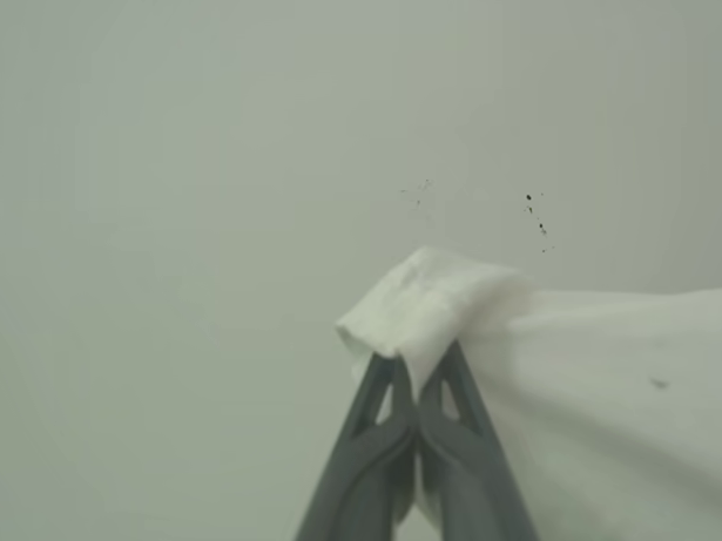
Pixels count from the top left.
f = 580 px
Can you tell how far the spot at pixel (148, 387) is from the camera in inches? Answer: Roughly 18.4 inches
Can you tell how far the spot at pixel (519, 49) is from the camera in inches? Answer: Roughly 19.1 inches
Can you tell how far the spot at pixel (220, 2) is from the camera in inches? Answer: Roughly 20.7 inches
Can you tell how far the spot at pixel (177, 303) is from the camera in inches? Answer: Roughly 19.2 inches
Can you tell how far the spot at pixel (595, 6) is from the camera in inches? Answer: Roughly 19.2 inches
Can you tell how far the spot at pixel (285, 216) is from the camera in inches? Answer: Roughly 19.4 inches
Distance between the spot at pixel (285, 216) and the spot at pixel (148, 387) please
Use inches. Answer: Roughly 6.8 inches
